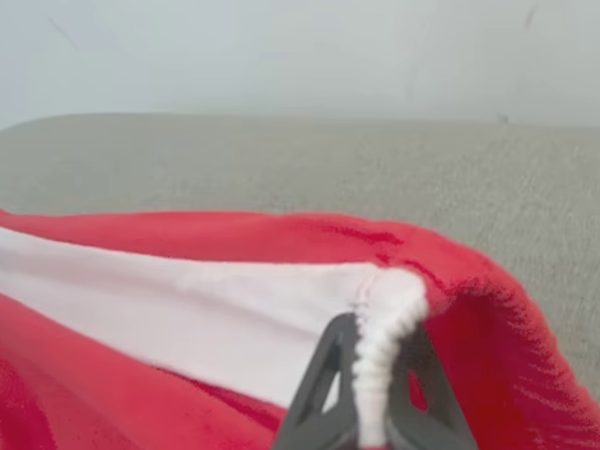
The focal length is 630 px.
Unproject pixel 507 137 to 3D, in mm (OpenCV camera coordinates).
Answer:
(116, -50, 342)

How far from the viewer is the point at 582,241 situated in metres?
0.242

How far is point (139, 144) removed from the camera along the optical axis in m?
0.463

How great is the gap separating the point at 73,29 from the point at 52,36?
42 millimetres

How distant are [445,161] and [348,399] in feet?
0.871

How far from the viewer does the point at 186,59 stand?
697mm

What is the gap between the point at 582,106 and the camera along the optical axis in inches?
18.91

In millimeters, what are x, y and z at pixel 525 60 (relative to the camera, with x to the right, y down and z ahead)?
(178, -131, 485)

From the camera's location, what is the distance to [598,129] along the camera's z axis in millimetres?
332

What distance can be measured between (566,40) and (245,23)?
0.304 meters

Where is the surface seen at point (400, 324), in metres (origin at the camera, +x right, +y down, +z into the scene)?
(0.013, 0.013, 0.081)

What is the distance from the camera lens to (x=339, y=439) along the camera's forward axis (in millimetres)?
74

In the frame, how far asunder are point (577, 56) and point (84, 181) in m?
0.364

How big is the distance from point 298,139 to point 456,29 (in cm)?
19.6

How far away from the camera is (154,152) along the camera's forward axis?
44.4 centimetres

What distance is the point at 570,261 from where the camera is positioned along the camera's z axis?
234 millimetres

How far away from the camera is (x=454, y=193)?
0.297 m

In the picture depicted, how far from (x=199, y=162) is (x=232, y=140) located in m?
0.031
